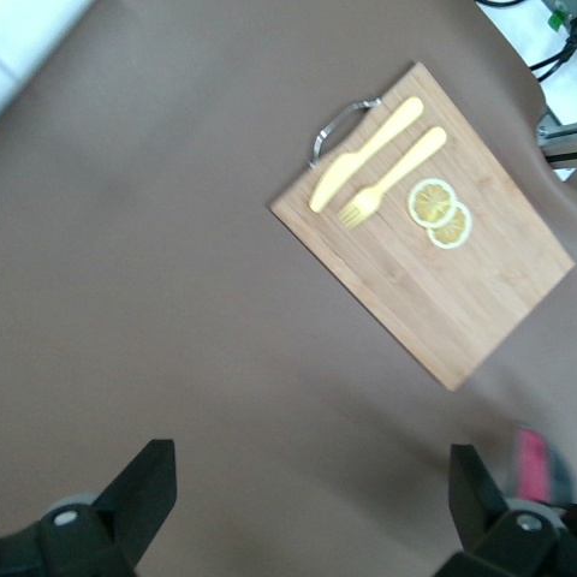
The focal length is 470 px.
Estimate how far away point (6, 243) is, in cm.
47.4
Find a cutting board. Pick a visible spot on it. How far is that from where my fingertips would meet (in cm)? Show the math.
Where the fingertips would meet: pixel (313, 469), depth ≈ 16.4 cm
Cutting board: pixel (485, 299), depth ≈ 60.2 cm
Forward = object depth - fingertip depth = 60.2 - 16.4 = 43.8 cm
Right of the fingertips ≈ 19.4 cm
Down from the fingertips ≈ -5.4 cm
Straight-line distance = √(forward² + right² + down²) = √(43.8² + 19.4² + (-5.4)²) = 48.2 cm
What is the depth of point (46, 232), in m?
0.48
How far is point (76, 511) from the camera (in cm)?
11.0
